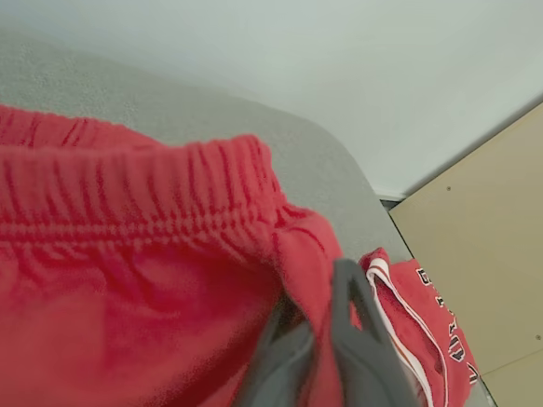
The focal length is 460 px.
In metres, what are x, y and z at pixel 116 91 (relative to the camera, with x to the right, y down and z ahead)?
(-0.119, -0.086, 0.378)

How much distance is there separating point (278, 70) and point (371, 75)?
19.4cm

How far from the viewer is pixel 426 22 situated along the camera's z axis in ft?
2.45

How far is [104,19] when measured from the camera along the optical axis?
51.5cm

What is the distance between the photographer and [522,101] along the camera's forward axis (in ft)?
3.46

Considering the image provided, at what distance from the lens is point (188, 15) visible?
1.833ft

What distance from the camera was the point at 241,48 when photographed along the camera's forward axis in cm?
63.3

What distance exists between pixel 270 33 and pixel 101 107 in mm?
329

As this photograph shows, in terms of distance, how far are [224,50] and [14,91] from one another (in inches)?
13.34

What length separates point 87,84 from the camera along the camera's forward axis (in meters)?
0.36

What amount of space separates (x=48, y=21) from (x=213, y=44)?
0.19 m

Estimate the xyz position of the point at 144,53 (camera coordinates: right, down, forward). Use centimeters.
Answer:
(-14.7, -17.4, 57.1)

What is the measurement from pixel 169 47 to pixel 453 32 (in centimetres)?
49.4

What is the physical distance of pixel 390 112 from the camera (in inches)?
36.49

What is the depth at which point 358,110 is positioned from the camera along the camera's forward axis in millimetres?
872

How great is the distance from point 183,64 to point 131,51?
0.231 feet

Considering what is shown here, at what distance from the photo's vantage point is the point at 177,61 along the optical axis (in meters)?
0.60

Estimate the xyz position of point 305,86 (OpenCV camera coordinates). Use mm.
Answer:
(55, -185, 750)
